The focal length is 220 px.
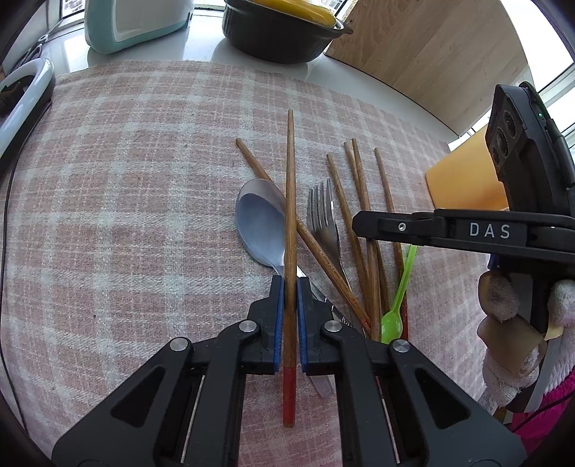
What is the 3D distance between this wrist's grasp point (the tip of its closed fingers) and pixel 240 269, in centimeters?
3.0

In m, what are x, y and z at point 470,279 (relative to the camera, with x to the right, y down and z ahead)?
(0.284, 0.081, 0.250)

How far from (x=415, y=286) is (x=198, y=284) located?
0.640 ft

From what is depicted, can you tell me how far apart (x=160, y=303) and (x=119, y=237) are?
4.7 centimetres

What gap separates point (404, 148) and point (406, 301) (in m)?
0.211

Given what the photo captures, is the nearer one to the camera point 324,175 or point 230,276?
point 230,276

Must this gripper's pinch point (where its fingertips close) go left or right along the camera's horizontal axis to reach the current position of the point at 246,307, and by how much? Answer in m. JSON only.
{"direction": "left", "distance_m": 0.025}

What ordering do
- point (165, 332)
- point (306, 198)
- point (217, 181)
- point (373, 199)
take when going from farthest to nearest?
point (373, 199) → point (306, 198) → point (217, 181) → point (165, 332)

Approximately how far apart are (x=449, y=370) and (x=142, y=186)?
14.44 inches

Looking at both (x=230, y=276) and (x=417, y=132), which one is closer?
(x=230, y=276)

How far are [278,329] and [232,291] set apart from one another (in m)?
0.055

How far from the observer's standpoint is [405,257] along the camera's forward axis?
19.4cm

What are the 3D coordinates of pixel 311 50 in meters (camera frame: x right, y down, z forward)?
(0.029, -0.227, 0.215)

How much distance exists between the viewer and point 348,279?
0.528ft

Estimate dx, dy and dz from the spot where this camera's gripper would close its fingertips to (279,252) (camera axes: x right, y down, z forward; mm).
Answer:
(-5, -19, 10)

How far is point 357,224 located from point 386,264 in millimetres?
61

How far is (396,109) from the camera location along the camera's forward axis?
324mm

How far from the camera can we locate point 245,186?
14.0 cm

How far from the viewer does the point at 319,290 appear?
14.8cm

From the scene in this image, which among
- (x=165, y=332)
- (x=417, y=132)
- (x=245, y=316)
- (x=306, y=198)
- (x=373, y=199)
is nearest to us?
(x=165, y=332)

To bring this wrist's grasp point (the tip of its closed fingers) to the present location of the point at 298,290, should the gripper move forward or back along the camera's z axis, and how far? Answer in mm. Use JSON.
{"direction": "back", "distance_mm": 23}

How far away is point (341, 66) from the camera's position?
12.03 inches

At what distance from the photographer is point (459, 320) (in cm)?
20.9

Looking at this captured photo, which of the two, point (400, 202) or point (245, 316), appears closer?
point (245, 316)

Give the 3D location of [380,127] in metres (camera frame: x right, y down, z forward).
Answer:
(0.126, -0.136, 0.262)

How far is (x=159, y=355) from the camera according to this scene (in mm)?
57

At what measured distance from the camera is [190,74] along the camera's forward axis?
16.7 cm
